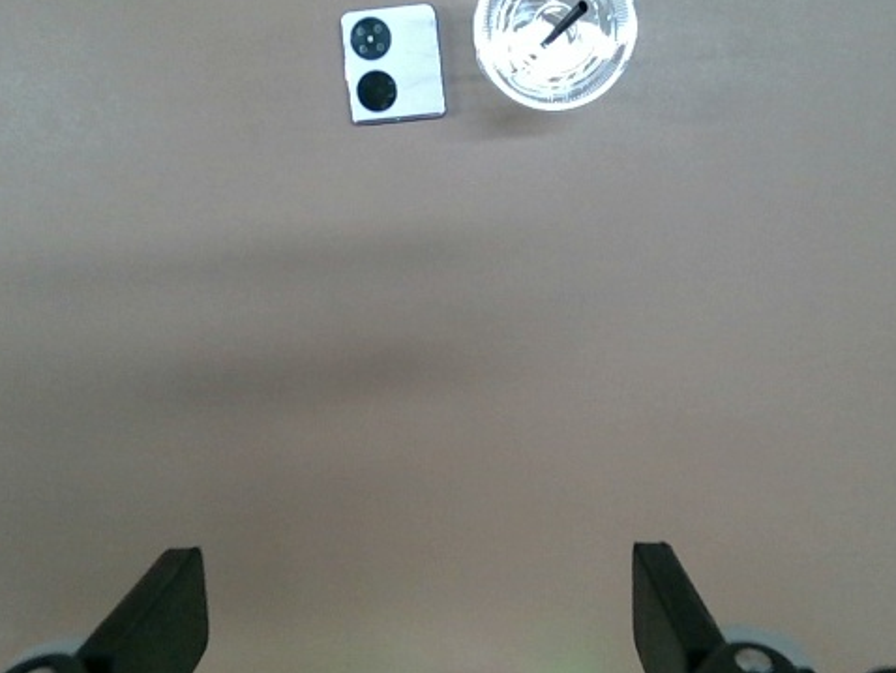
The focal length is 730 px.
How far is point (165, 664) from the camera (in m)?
0.130
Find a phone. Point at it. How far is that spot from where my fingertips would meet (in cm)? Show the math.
Where the fingertips would meet: at (419, 557), depth: about 16.4 cm
Phone: at (390, 42), depth: about 56.4 cm
Ahead = object depth - fingertip depth = 56.4 - 16.4 = 40.0 cm
Right of the fingertips: about -4.9 cm
Down from the fingertips: about -25.6 cm
Straight-line distance = sqrt(ahead^2 + right^2 + down^2) = sqrt(40.0^2 + (-4.9)^2 + (-25.6)^2) = 47.7 cm
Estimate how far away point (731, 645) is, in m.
0.109
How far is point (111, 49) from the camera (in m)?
0.580
